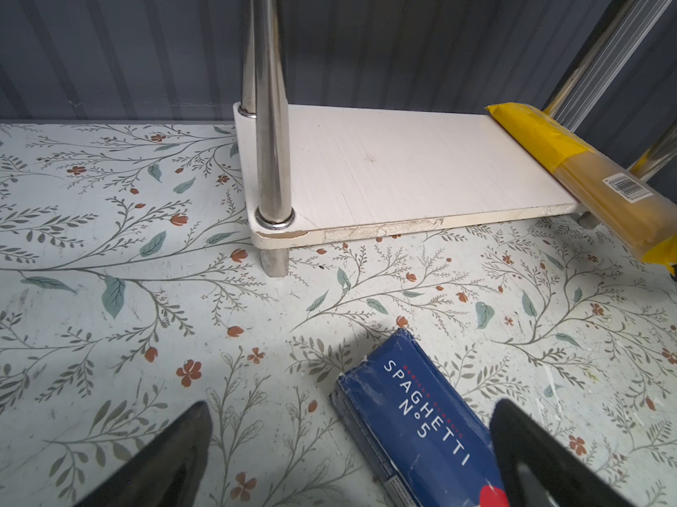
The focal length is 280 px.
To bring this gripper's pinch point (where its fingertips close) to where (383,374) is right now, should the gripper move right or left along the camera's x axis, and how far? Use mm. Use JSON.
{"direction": "right", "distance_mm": 27}

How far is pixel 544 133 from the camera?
1.191ft

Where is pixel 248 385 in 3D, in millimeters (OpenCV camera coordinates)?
(-64, 89, 209)

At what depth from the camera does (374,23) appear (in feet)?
1.404

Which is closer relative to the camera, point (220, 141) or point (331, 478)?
point (331, 478)

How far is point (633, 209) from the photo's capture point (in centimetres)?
27.4

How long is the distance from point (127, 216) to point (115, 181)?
5.6 cm

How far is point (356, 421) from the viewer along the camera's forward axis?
0.594 ft

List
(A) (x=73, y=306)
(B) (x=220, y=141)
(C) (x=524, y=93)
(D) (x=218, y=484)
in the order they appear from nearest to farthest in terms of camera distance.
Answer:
(D) (x=218, y=484), (A) (x=73, y=306), (B) (x=220, y=141), (C) (x=524, y=93)

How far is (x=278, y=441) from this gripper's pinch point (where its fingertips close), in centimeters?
12.4

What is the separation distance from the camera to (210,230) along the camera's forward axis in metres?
0.291

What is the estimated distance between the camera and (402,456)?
0.161 metres

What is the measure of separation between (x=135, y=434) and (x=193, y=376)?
0.134ft

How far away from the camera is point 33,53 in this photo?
34.4 cm

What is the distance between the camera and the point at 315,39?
0.420 metres

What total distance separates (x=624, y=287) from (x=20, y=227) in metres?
0.641

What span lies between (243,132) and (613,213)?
389mm

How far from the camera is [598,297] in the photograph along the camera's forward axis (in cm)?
32.1

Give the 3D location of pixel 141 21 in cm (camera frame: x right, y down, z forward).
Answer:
(-23.5, -26.0, 35.2)

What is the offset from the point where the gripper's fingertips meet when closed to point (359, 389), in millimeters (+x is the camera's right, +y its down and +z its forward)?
(10, 30, 87)

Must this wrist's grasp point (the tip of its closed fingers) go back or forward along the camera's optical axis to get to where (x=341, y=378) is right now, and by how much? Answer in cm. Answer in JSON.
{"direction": "forward", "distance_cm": 9.1}

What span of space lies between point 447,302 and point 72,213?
0.367 metres

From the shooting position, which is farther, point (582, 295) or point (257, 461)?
point (582, 295)

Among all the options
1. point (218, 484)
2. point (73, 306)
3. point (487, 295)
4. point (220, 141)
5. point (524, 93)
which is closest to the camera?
point (218, 484)

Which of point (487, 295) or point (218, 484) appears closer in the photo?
point (218, 484)

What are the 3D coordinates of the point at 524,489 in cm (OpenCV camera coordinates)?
(5.3, 6.3, 7.8)

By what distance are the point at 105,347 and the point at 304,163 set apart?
207 mm
